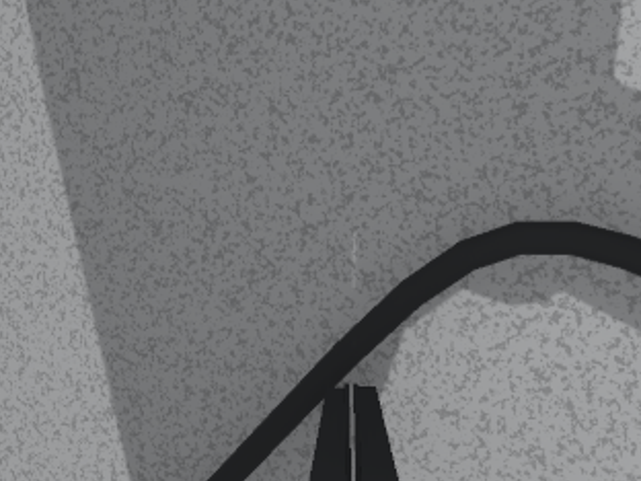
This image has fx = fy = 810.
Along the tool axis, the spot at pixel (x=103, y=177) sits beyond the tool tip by 40 mm.
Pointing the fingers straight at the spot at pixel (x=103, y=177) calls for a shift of 52 mm to the left and 24 mm up.
